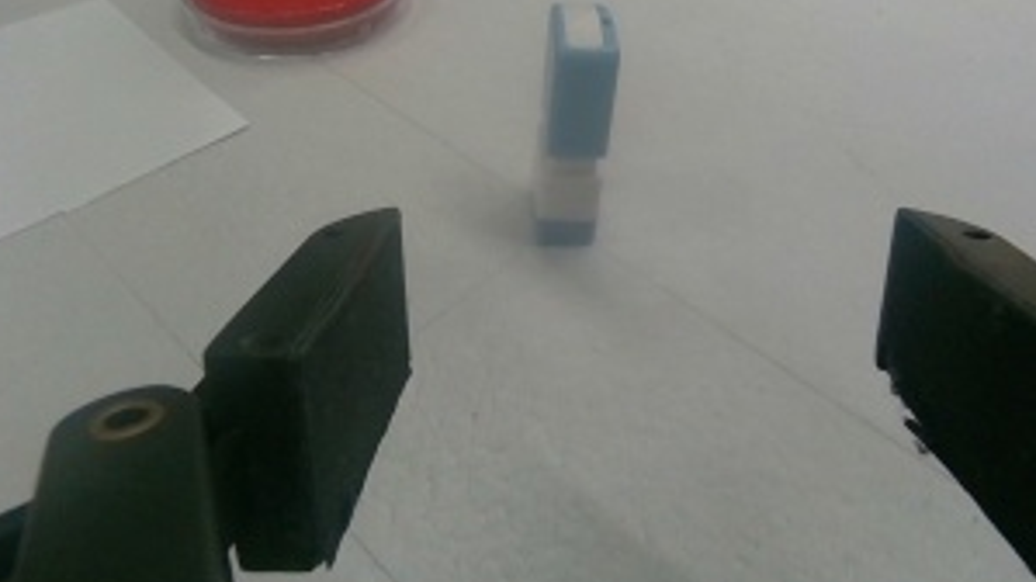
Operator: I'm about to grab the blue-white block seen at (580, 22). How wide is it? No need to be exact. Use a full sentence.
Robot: The real-world width of the blue-white block seen at (580, 22) is close to 15 mm.
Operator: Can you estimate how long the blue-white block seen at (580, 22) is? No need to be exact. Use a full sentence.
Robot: The length of the blue-white block seen at (580, 22) is about 35 mm.
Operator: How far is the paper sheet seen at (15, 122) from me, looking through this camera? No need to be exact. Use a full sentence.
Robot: The paper sheet appears at a camera distance of 227 mm.
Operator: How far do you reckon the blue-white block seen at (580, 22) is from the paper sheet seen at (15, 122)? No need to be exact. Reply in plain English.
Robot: Straight-line distance, the blue-white block seen at (580, 22) to the paper sheet seen at (15, 122): 181 mm.
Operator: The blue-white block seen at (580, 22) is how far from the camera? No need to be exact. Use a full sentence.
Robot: In camera coordinates, the blue-white block seen at (580, 22) has a depth of 172 mm.
